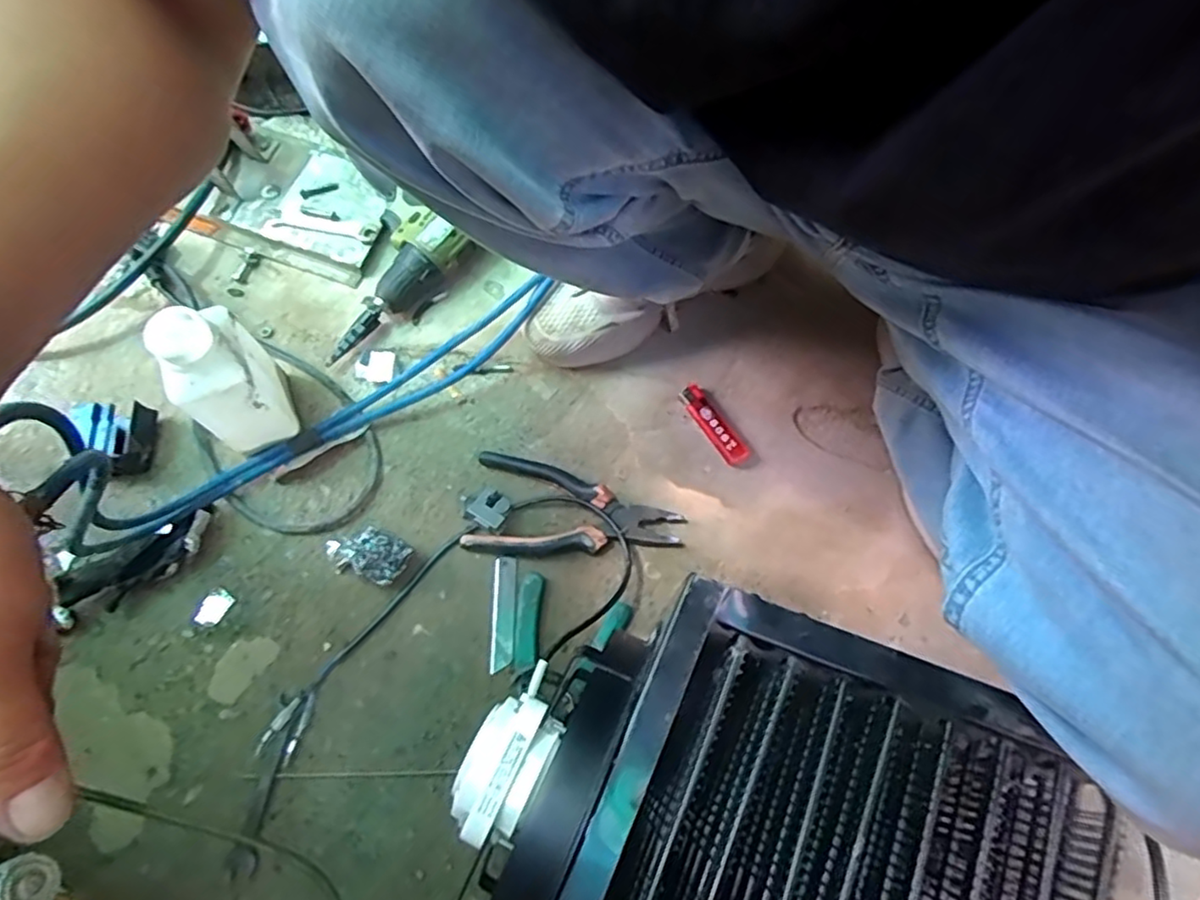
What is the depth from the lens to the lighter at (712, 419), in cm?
62.8
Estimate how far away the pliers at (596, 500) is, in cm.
59.0
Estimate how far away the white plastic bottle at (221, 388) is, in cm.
56.3
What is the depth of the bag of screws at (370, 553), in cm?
57.0
